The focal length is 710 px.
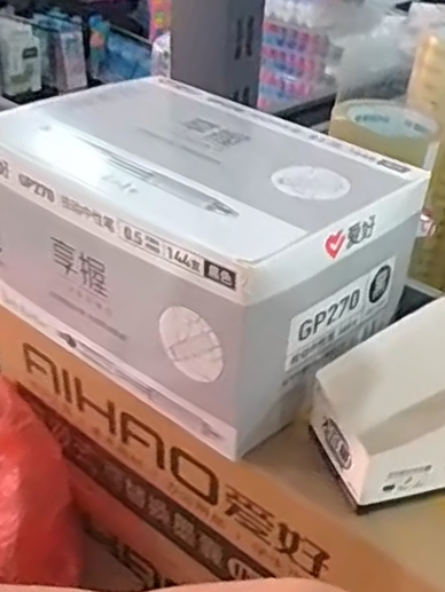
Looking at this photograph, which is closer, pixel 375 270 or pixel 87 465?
pixel 375 270

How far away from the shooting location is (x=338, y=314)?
37.7cm

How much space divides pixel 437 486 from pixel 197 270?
0.158m

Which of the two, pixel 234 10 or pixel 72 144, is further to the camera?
pixel 234 10

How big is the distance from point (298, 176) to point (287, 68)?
1.818 feet

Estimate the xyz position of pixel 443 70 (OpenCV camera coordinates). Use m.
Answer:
(0.195, -0.197, 0.642)

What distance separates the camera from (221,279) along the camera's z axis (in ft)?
1.038

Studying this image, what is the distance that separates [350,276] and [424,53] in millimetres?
384

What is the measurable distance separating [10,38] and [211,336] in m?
1.767

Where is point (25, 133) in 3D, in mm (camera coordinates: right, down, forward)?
(-105, -86, 400)

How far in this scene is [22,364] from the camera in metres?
0.504

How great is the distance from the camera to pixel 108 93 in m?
0.462

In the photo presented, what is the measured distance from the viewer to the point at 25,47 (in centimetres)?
194.2

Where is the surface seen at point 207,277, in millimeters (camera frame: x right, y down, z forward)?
(-7, -8, 320)

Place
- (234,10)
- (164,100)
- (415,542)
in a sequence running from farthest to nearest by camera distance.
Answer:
1. (234,10)
2. (164,100)
3. (415,542)

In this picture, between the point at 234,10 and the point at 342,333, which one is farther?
the point at 234,10

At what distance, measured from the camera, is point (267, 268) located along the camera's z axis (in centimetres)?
31.2

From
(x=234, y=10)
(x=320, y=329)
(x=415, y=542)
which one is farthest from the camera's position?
(x=234, y=10)

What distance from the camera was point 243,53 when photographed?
21.90 inches

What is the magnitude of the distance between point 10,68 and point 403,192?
1.739 m

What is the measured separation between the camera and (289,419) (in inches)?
15.36

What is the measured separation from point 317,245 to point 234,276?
4.9 cm

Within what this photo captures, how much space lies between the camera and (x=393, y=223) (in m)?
0.385
